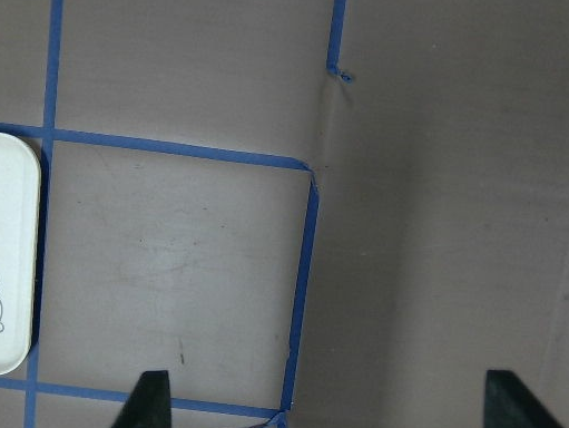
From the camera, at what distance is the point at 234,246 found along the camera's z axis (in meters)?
0.47

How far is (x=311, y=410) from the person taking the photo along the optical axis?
0.50m

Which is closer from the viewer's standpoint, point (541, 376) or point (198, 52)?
point (198, 52)

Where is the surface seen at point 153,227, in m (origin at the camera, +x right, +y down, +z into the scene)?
(-0.119, 0.012, 0.471)

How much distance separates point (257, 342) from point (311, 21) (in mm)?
294

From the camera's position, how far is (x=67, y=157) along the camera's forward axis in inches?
18.13

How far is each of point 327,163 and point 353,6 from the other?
0.448 ft

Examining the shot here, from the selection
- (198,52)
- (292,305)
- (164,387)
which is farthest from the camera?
(292,305)

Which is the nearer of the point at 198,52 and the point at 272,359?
the point at 198,52

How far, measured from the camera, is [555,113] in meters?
0.45

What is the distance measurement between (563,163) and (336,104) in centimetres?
21.1

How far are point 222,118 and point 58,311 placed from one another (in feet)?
0.77

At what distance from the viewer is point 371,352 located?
1.603 feet

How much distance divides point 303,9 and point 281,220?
7.27 inches

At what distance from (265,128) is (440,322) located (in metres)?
0.24

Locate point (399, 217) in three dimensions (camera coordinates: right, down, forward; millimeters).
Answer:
(104, 3, 467)

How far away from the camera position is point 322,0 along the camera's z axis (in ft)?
1.43

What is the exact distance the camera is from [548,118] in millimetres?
451

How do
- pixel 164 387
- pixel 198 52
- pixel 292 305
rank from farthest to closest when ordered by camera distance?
pixel 292 305
pixel 198 52
pixel 164 387

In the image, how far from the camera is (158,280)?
479mm

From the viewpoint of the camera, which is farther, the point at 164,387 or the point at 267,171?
the point at 267,171

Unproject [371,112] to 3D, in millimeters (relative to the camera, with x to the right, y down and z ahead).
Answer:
(77, -90, 451)

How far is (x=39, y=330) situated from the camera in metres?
0.49
